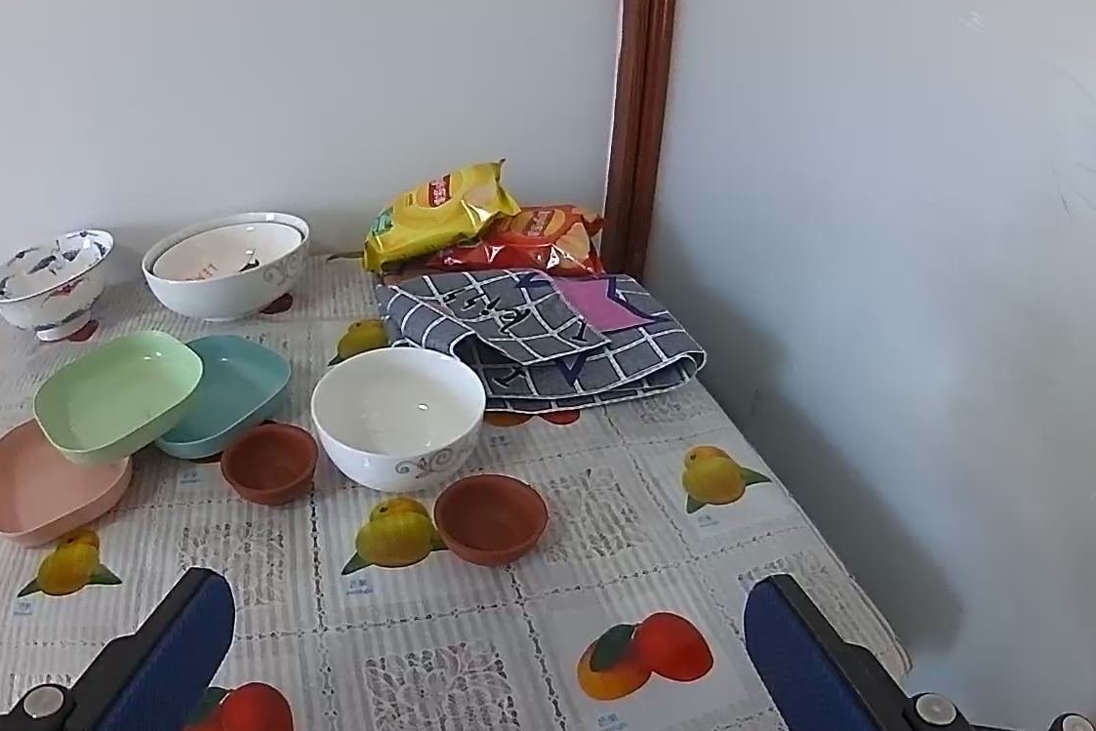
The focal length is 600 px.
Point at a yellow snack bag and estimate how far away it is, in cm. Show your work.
Position in the image: (454, 208)
Edge pixels: (366, 239), (505, 189)
Apparent size = √((505 - 366)² + (239 - 189)²) = 148 px
Actual size ≈ 16.6 cm
Depth = focal length × actual size / apparent size = 600 × 16.6 / 148 = 67.3 cm
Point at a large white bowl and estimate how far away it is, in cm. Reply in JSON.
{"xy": [52, 269], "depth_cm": 61.4}
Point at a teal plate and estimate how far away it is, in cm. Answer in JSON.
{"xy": [242, 385], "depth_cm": 51.3}
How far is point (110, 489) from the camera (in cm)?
37.0
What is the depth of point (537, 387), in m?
0.502
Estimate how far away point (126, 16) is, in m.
0.510
